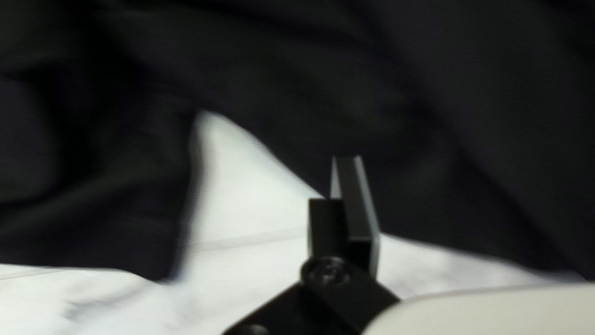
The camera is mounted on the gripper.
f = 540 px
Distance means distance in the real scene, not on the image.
The distance from the spot at [190, 47] to the spot at [402, 84] is 126mm.
The distance from the camera to the spot at [291, 191] is 331mm.
The spot at [581, 187] lies at roughly 341mm from the camera.
The estimated distance from the spot at [258, 12] to the spot at [193, 105] is 64mm.
From the lens, the spot at [402, 84] is about 320mm away.
The spot at [185, 123] and the spot at [581, 187] are 249mm apart.
The spot at [258, 12] has a depth from the camera of 298mm.
In this image, the depth of the spot at [185, 123] is roughly 306mm.
